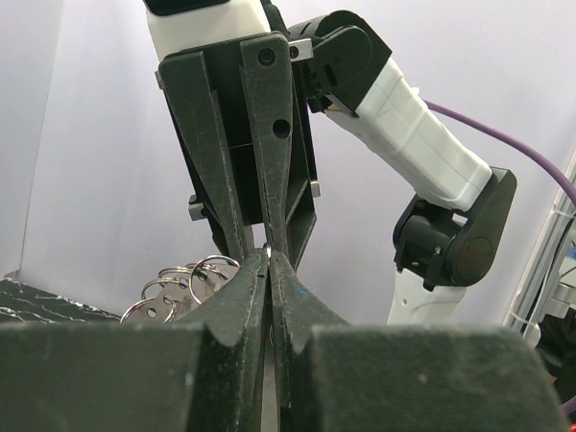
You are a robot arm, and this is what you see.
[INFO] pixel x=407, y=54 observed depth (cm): 69.0
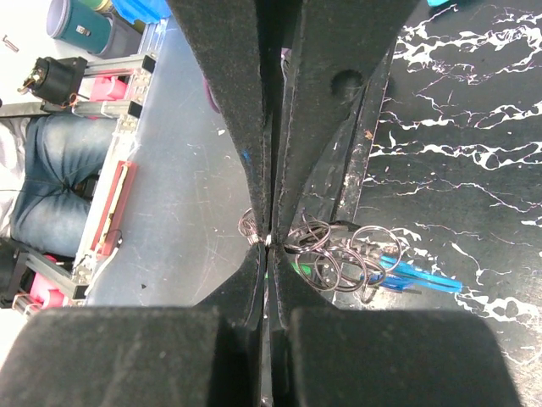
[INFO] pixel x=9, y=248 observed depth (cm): 84.8
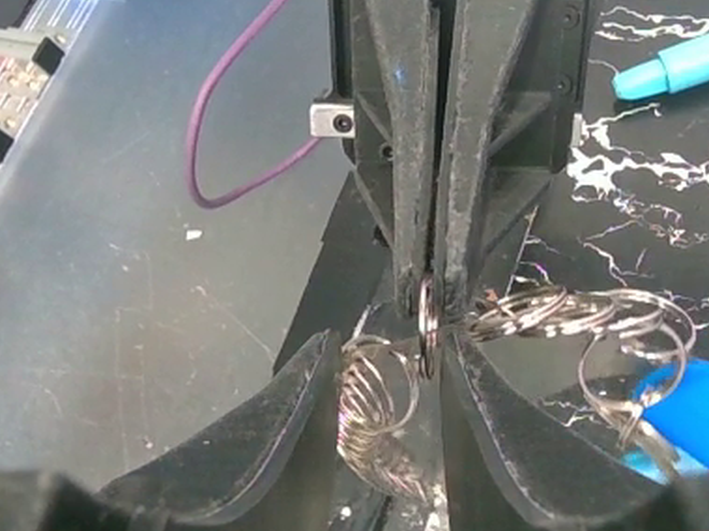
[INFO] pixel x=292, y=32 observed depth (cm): 68.6
